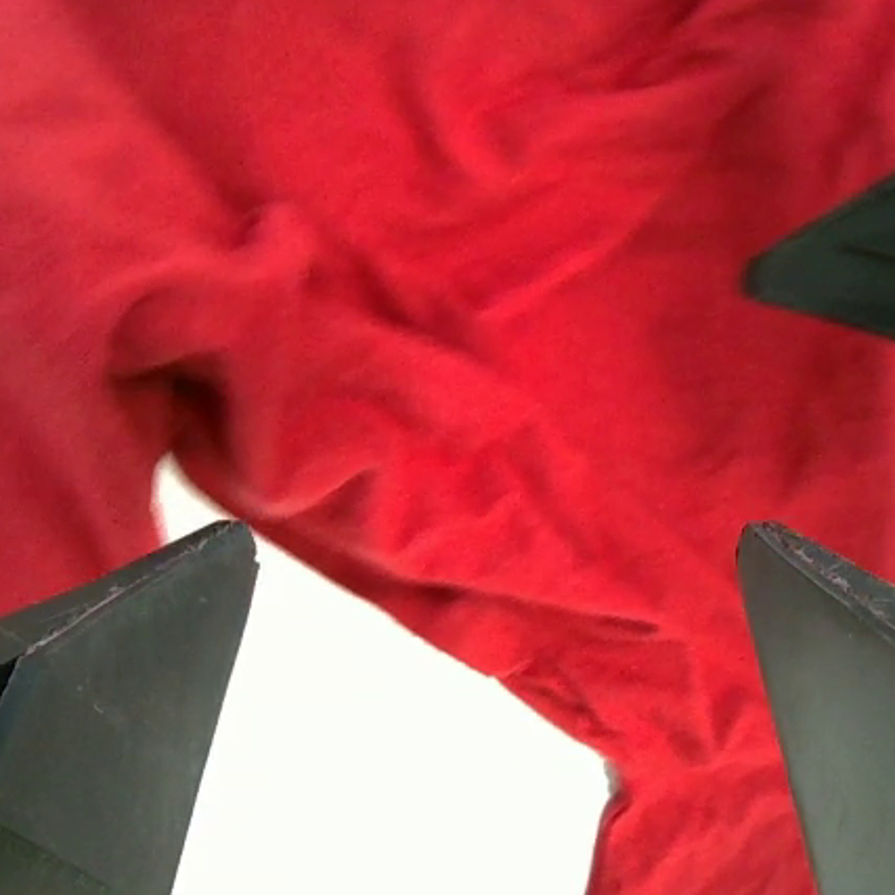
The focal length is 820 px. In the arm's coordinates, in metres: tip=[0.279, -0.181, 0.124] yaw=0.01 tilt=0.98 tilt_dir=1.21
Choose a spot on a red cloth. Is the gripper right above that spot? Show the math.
Red cloth: pixel (374, 225)
Spot straight below the gripper: (373, 510)
Gap right in the picture ≈ 0.010 m
Gap up in the picture ≈ 0.082 m
Picture right, in the arm's axes = (cos(yaw), sin(yaw)) = (cos(0.01), sin(0.01)) = (1.000, 0.010)
Picture up, in the arm's axes = (-sin(yaw), cos(yaw)) = (-0.010, 1.000)
Move = gap right × picture right + gap up × picture up = 0.010 × (1.000, 0.010) + 0.082 × (-0.010, 1.000) = (0.009, 0.082) m
Target = tip + move = (0.279, -0.181) + (0.009, 0.082) = (0.288, -0.099) m
Distance to move = √(0.009² + 0.082²) = 0.082 m
Lined up (within 0.02 m)? 0.082 ≥ 0.02, so no
